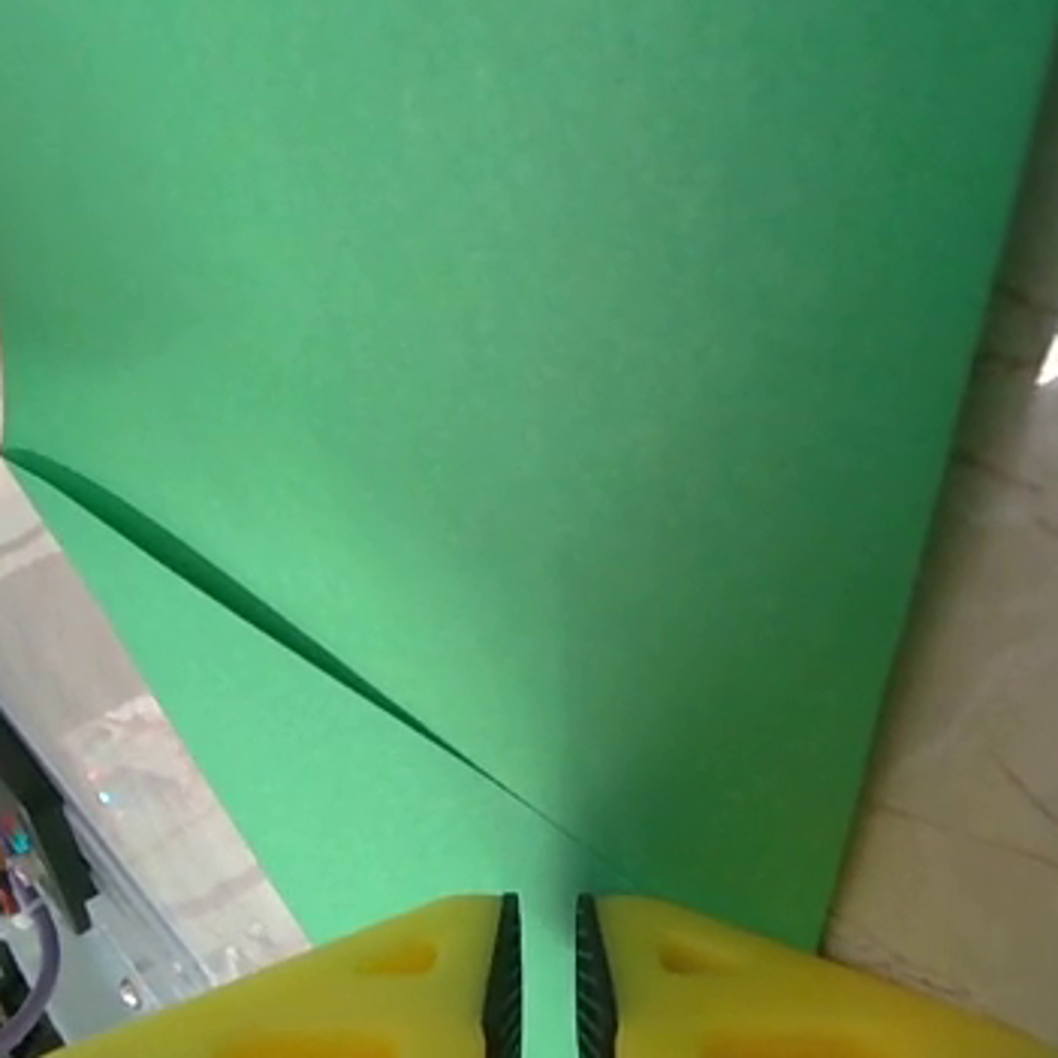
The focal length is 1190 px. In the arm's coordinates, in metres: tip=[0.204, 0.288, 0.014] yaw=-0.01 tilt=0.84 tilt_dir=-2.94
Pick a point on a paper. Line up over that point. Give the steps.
Paper: at (547, 233)
Spot straight below the gripper: (588, 923)
Offset right in the picture ~ -0.003 m
Offset up in the picture ~ 0.058 m
Picture right, in the arm's axes = (cos(yaw), sin(yaw)) = (cos(-0.01), sin(-0.01)) = (1.000, -0.010)
Picture up, in the arm's axes = (-sin(yaw), cos(yaw)) = (0.010, 1.000)
Move = offset right * picture right + offset up * picture up = -0.003 * (1.000, -0.010) + 0.058 * (0.010, 1.000) = (-0.002, 0.058) m
Goal = tip + move = (0.204, 0.288) + (-0.002, 0.058) = (0.202, 0.346) m
Distance to move = sqrt((-0.002)**2 + 0.058**2) = 0.058 m
Lined up to begin with (within 0.02 m)? 0.058 >= 0.02, so no
